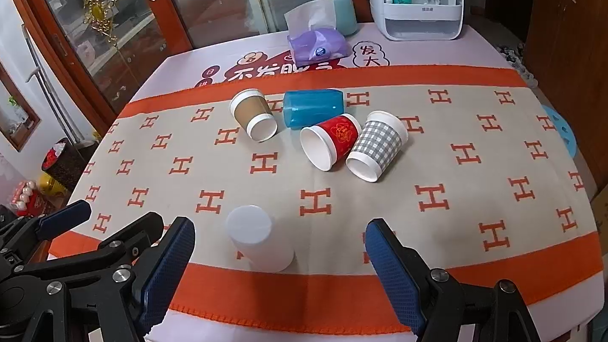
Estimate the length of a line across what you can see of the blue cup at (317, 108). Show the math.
True size ≈ 10.8 cm
Endpoints: (283, 110), (343, 107)
Size in the image = √((343 - 283)² + (110 - 107)²) = 60 px
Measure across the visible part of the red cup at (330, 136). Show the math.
True size ≈ 6.3 cm
Endpoints: (325, 121), (339, 159)
Size in the image = √((339 - 325)² + (159 - 121)²) = 40 px
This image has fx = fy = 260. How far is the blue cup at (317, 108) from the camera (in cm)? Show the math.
Distance from the camera = focal length × true size / size in the image = 260 × 10.8 / 60 = 46.8 cm
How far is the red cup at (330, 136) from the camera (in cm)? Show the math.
Distance from the camera = focal length × true size / size in the image = 260 × 6.3 / 40 = 41.0 cm
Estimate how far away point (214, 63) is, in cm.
79.7
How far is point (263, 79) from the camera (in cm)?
65.3
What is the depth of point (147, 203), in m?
0.470
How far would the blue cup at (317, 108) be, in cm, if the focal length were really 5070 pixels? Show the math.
Distance from the camera = focal length × true size / size in the image = 5070 × 10.8 / 60 = 912.6 cm
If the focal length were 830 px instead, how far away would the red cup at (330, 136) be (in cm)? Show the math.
Distance from the camera = focal length × true size / size in the image = 830 × 6.3 / 40 = 130.7 cm
